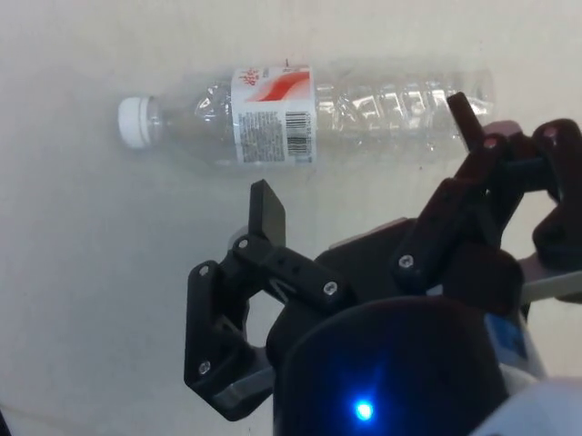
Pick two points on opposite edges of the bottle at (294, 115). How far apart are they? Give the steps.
True size ≈ 24.8 cm
Edge pixels: (118, 117), (491, 113)
Size in pixels = √((491 − 118)² + (117 − 113)²) = 373 px
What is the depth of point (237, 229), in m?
0.433
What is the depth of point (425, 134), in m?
0.329
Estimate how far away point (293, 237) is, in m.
0.438
